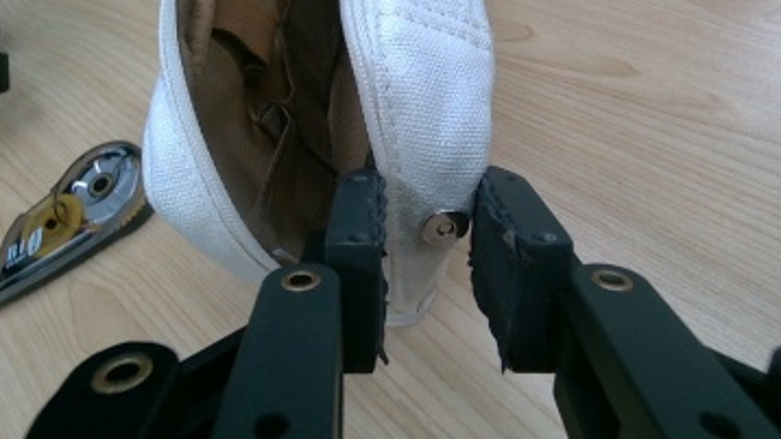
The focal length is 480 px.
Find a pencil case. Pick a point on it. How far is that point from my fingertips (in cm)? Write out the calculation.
Where the fingertips would meet: pixel (427, 204), depth ≈ 11.2 cm
Pencil case: pixel (269, 33), depth ≈ 15.7 cm
Ahead = object depth − fingertip depth = 15.7 − 11.2 = 4.5 cm
Right of the fingertips ≈ -4.9 cm
Down from the fingertips ≈ -5.4 cm
Straight-line distance = √(ahead² + right² + down²) = √(4.5² + (-4.9)² + (-5.4)²) = 8.6 cm
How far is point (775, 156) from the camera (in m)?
0.175
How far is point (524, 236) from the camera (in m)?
0.073
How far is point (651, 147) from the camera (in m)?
0.187
